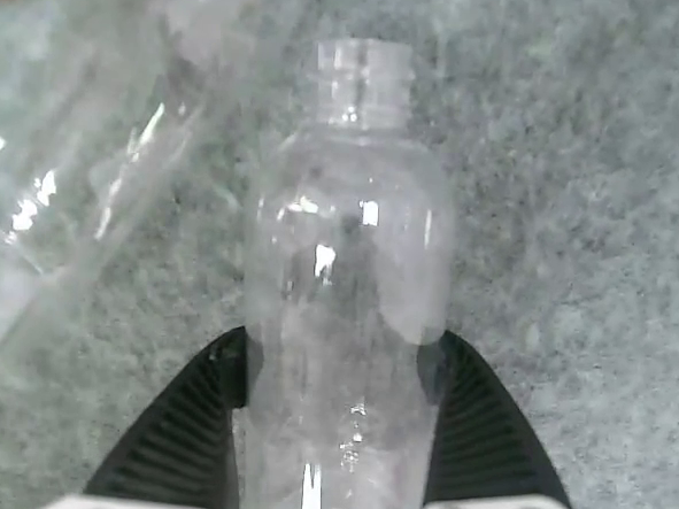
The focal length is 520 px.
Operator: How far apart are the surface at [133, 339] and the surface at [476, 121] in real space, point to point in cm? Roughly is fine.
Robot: 10 cm
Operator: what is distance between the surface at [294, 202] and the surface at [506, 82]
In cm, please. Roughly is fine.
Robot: 5 cm
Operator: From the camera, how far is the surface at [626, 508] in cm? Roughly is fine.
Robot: 16 cm
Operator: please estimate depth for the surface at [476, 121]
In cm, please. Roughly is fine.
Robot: 12 cm
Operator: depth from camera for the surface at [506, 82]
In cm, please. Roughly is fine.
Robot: 12 cm
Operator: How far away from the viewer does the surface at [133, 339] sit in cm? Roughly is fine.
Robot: 13 cm
